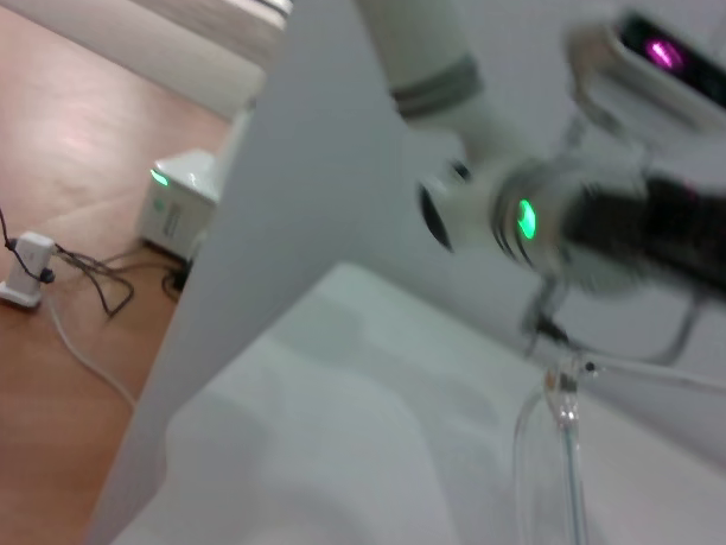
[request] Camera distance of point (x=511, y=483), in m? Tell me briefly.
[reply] I'd estimate 0.54m.
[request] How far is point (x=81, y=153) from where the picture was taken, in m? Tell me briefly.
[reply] About 2.89m.
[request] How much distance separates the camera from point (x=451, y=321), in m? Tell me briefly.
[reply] Somewhere near 0.77m.
